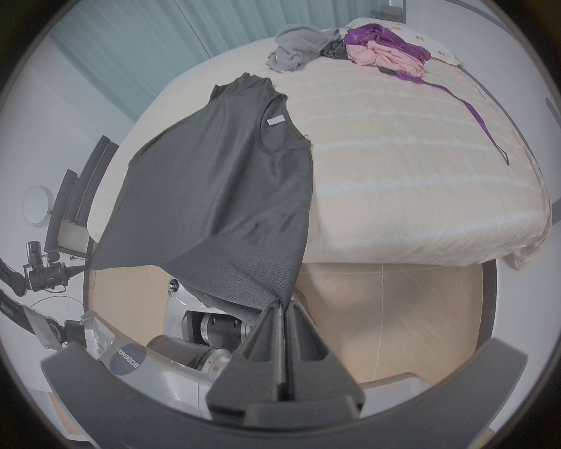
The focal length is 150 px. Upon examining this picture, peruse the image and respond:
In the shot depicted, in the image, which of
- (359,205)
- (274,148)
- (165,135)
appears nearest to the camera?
(359,205)

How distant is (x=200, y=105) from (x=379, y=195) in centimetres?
55.6

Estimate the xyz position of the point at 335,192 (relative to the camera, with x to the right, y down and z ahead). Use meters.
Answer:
(0.072, -0.042, 0.187)

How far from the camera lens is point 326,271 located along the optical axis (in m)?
0.567

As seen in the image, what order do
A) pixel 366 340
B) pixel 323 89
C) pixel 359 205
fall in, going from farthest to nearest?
pixel 366 340 > pixel 323 89 > pixel 359 205

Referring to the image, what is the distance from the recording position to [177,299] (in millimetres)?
381

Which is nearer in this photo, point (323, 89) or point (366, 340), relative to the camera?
point (323, 89)

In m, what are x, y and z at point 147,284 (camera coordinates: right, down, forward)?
(-0.871, 0.391, 0.757)

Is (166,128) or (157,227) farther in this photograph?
(166,128)

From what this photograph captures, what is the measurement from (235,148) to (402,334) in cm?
79.8

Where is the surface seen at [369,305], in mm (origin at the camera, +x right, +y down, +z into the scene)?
(334, 300, 477)

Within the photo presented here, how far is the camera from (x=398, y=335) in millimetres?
405

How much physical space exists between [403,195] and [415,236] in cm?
5.8

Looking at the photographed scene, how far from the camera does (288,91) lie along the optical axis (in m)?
0.285

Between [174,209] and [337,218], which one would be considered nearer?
[337,218]

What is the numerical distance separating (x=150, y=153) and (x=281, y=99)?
439mm

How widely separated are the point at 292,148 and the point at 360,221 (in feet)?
0.486

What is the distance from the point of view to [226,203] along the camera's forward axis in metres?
0.207

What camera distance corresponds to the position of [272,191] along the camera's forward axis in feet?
0.677

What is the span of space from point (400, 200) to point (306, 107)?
0.243m

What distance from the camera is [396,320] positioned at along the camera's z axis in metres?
0.426

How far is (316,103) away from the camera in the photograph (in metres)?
0.251

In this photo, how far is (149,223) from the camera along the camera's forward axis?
255 mm
